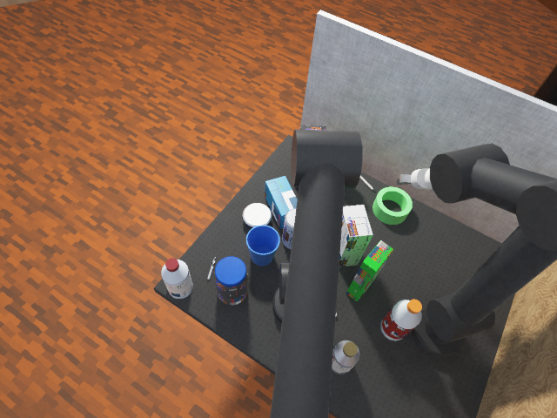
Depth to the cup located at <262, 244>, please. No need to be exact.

113 cm

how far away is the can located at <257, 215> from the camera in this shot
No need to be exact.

116 cm

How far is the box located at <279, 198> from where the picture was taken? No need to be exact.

115 cm

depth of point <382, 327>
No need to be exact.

102 cm

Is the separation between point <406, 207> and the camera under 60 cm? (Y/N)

N

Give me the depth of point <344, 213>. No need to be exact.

102 cm

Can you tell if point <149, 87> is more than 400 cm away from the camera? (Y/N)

N

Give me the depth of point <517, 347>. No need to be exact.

93 cm

